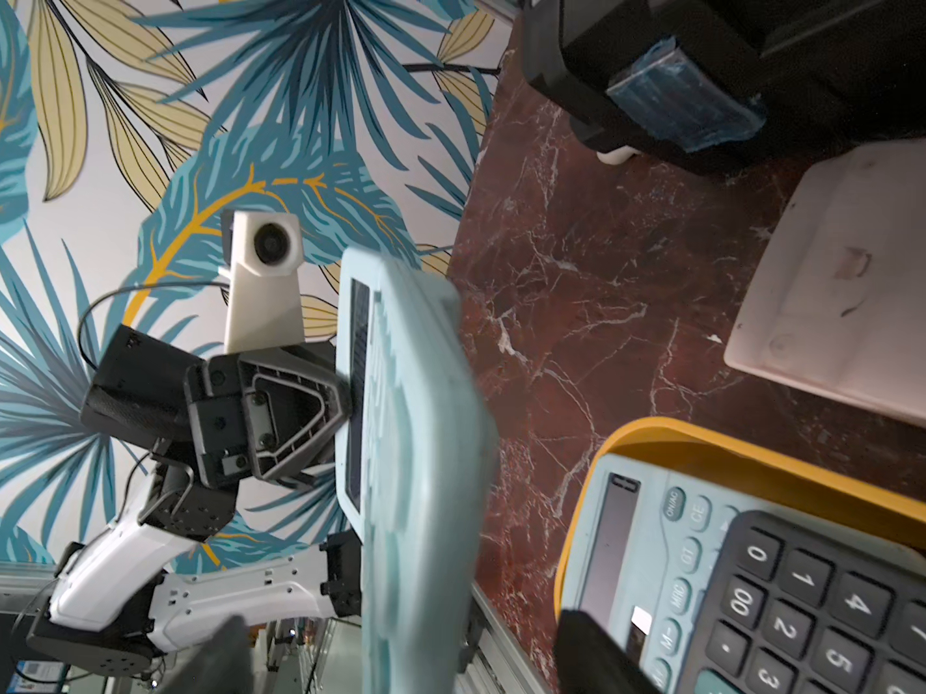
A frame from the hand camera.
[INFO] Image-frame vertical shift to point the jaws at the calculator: down
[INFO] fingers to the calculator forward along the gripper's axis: 44 millimeters
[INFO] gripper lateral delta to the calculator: 166 millimeters to the right
